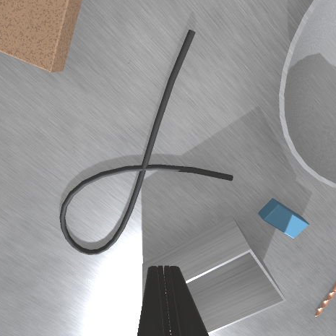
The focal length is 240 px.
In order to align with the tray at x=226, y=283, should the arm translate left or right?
Right.
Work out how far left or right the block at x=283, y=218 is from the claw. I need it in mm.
112 mm to the right.
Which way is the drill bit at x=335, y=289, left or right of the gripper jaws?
Right.
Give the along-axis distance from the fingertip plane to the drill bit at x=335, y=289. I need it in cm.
9.8 cm.
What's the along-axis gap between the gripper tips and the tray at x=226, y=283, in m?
0.096 m.
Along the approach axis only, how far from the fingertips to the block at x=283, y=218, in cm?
8.9 cm.
